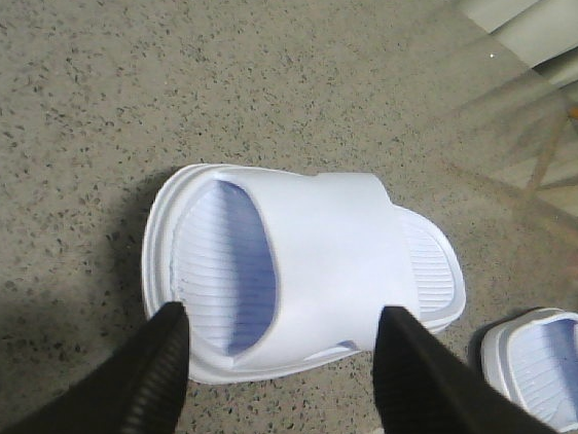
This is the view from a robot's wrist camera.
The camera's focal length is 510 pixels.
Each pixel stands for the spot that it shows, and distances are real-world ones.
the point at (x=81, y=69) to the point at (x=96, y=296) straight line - 10.0 centimetres
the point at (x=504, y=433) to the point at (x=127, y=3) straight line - 25.3 centimetres
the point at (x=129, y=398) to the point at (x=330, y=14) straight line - 38.0 centimetres
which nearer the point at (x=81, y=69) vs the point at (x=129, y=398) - the point at (x=129, y=398)
